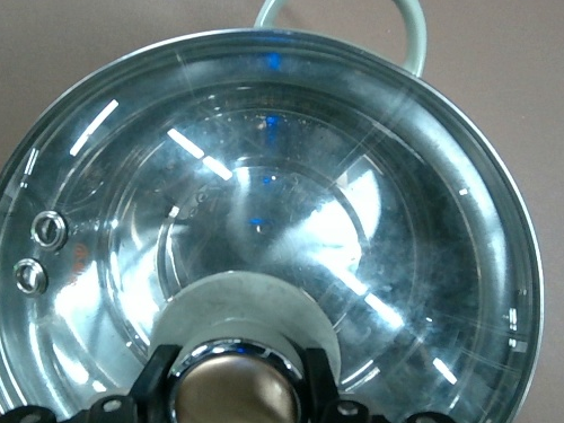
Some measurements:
pixel of the copper-coloured knob	[237, 402]
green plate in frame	no
lid position in the image	[265, 203]
farther from viewpoint the spot at [520, 182] vs the spot at [73, 103]	the spot at [520, 182]
